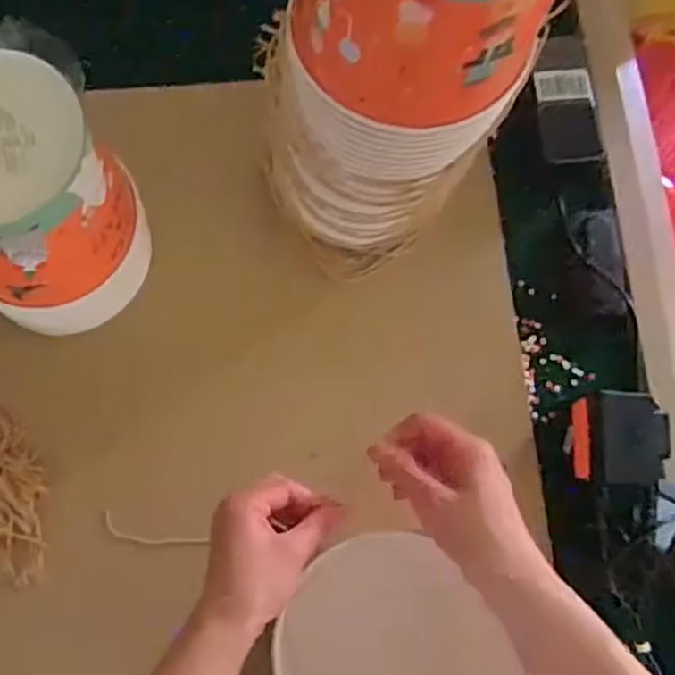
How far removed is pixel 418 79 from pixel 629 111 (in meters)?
0.40

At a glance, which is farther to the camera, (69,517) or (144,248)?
(144,248)

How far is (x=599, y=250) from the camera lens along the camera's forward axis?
2.241 feet

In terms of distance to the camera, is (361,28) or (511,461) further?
(511,461)

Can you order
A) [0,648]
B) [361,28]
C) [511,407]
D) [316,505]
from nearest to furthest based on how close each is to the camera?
[361,28] < [316,505] < [0,648] < [511,407]

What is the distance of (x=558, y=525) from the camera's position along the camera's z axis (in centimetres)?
62.1

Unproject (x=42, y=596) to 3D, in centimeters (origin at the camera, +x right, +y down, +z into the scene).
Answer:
(-25.6, 22.6, 54.7)

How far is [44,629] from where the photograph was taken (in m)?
0.55

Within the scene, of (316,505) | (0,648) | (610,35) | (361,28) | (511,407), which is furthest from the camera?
(610,35)

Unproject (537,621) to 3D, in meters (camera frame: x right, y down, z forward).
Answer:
(0.109, 0.161, 0.408)

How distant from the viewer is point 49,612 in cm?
54.8

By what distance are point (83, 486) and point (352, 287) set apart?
306 millimetres

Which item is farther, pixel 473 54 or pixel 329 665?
pixel 329 665

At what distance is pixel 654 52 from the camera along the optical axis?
3.143 ft

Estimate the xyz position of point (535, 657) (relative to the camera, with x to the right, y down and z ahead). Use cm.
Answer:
(11.0, 18.5, 41.5)

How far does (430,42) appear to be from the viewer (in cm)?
39.3

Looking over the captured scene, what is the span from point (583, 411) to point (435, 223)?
0.21 meters

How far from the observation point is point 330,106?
0.47m

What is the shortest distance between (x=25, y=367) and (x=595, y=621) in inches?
19.11

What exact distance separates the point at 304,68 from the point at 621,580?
471mm

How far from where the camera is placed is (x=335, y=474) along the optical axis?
0.61m

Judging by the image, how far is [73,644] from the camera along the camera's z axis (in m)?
0.55

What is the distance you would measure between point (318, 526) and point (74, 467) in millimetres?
255
